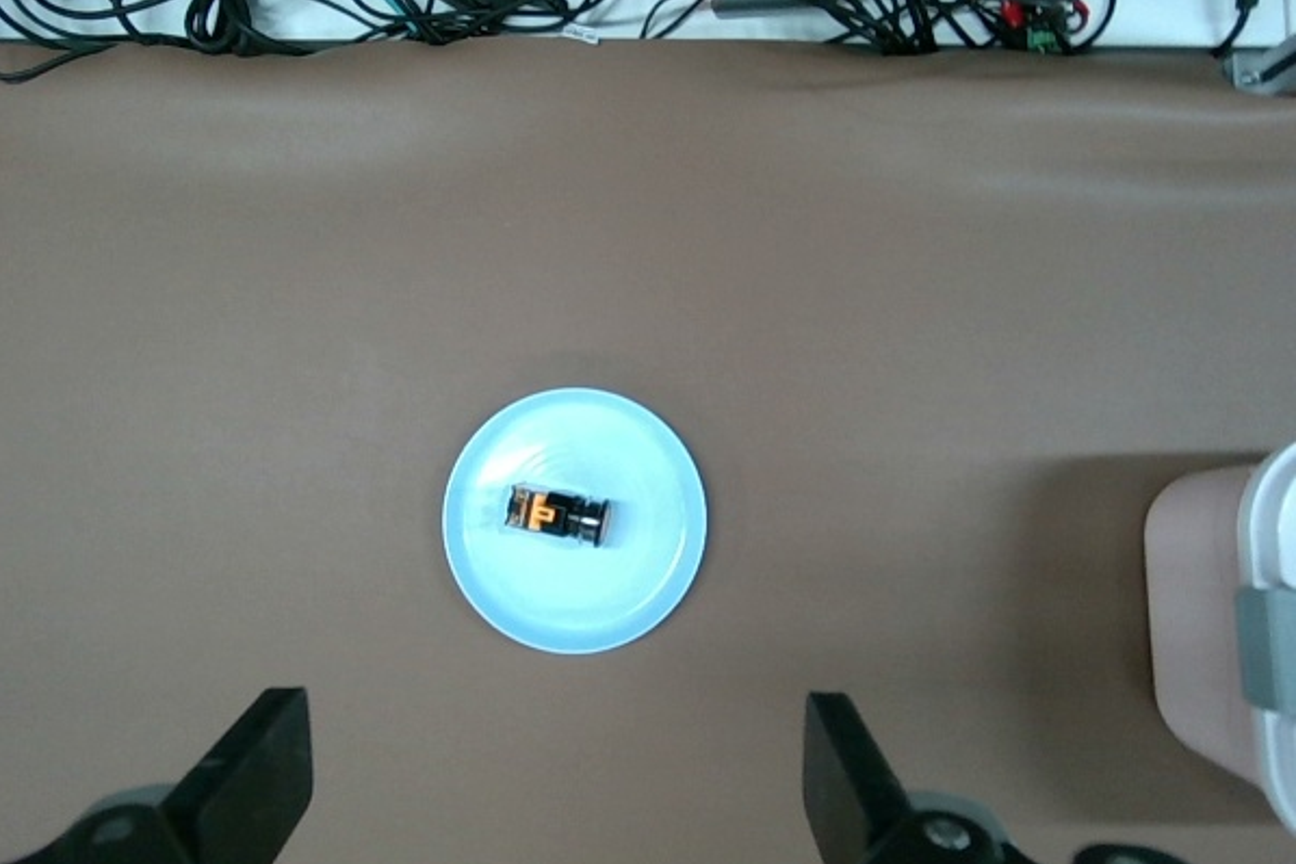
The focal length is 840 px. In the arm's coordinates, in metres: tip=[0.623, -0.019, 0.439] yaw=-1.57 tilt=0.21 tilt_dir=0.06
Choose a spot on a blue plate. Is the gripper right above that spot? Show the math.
Blue plate: pixel (555, 594)
Going straight down, the gripper lands at: (606, 584)
Offset right in the picture: about -0.036 m
Offset up in the picture: about -0.006 m
Picture right, in the arm's axes = (cos(yaw), sin(yaw)) = (cos(-1.57), sin(-1.57)) = (0.001, -1.000)
Picture up, in the arm's axes = (-sin(yaw), cos(yaw)) = (1.000, 0.001)
Move = offset right * picture right + offset up * picture up = -0.036 * (0.001, -1.000) + (-0.006) * (1.000, 0.001) = (-0.006, 0.036) m
Target = tip + move = (0.623, -0.019) + (-0.006, 0.036) = (0.617, 0.017) m
Distance to move = sqrt((-0.006)^2 + 0.036^2) = 0.036 m
Lined up (within 0.02 m)? 0.036 >= 0.02, so no
